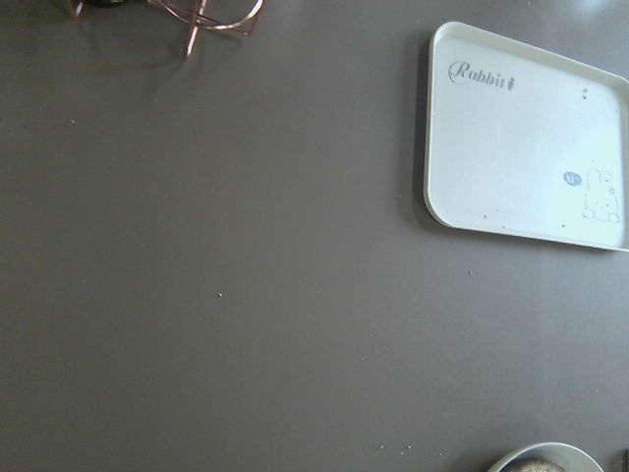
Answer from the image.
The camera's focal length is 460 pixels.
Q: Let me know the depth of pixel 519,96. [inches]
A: 19.9 inches
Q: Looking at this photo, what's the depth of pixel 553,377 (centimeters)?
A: 47.7 centimeters
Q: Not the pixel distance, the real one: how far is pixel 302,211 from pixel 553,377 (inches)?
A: 12.6 inches
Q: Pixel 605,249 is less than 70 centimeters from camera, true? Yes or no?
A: Yes
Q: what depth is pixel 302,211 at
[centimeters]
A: 39.9 centimeters
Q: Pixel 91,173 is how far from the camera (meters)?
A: 0.343 meters
